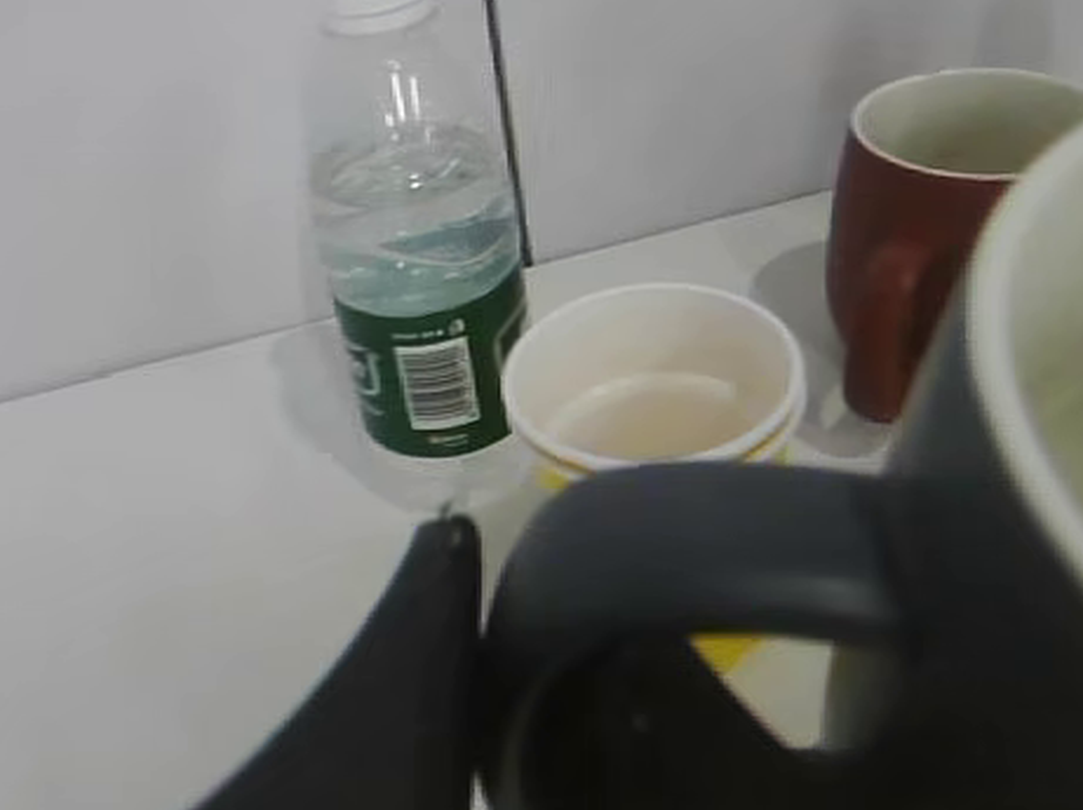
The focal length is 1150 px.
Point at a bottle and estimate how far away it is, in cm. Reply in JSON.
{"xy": [412, 196], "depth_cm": 31.8}
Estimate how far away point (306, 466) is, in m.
0.390
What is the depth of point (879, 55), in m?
0.475
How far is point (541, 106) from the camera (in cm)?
44.7
